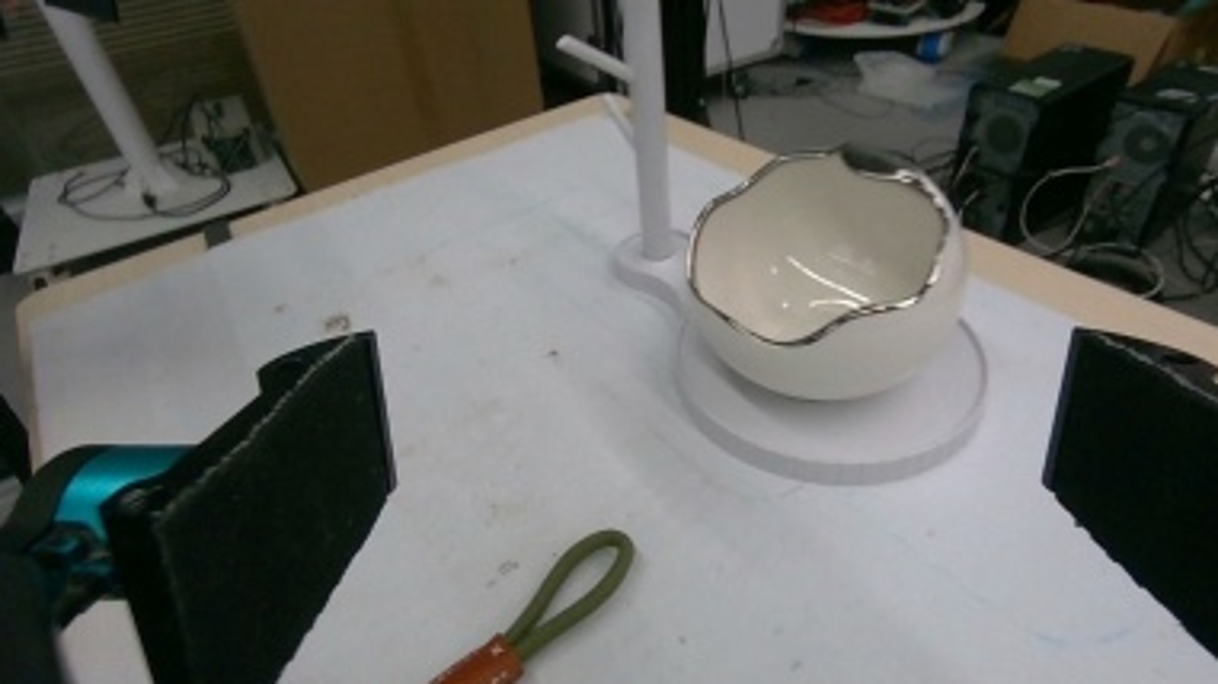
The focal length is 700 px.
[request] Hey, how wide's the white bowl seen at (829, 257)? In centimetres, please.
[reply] About 12.7 centimetres
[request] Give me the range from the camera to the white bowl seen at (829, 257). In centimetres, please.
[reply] About 37.5 centimetres
